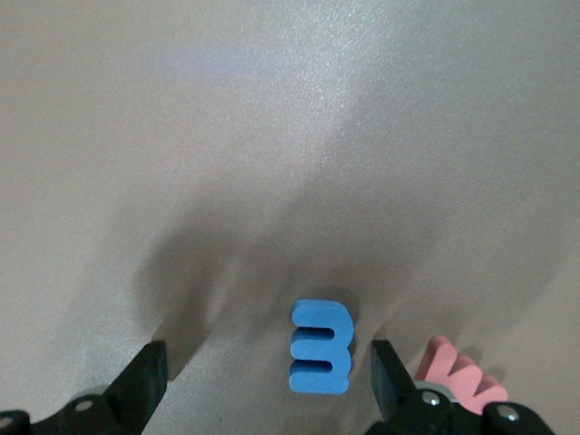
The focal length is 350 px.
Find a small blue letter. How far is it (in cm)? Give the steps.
Location: (322, 347)
Opposite edges: (319, 394), (324, 300)
Apparent size = √((324 − 319)² + (394 − 300)²) = 94 px
Real size ≈ 3.8 cm
Distance from the camera = focal length × real size / apparent size = 350 × 3.8 / 94 = 14.1 cm
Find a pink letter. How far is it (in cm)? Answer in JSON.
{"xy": [462, 375], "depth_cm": 13.7}
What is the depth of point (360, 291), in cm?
14.1
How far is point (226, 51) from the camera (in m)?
0.13
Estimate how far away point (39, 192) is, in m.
0.14
